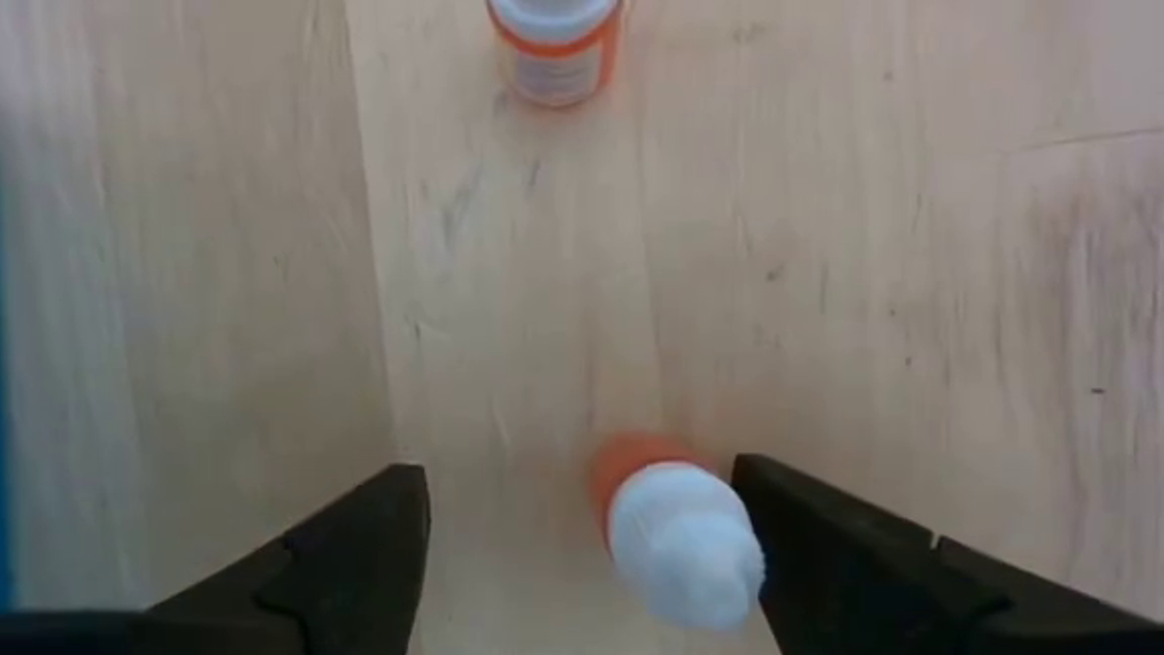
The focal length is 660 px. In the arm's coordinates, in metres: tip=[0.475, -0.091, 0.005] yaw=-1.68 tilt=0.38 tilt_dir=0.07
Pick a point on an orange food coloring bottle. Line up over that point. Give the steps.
Orange food coloring bottle: pixel (673, 530)
Going straight down, the gripper lands at: (582, 478)
Gap right in the image ≈ 0.009 m
Gap up in the image ≈ 0.001 m
Image right, in the arm's axes = (cos(yaw), sin(yaw)) = (cos(-1.68), sin(-1.68)) = (-0.109, -0.994)
Image up, in the arm's axes = (-sin(yaw), cos(yaw)) = (0.994, -0.109)
Move = gap right * image right + gap up * image up = 0.009 * (-0.109, -0.994) + 0.001 * (0.994, -0.109) = (0.000, -0.009) m
New position = tip + move = (0.475, -0.091) + (0.000, -0.009) = (0.475, -0.100) m
Distance to move = sqrt(0.000^2 + (-0.009)^2) = 0.009 m
Already lined up (within 0.02 m)? 0.009 < 0.02, so yes
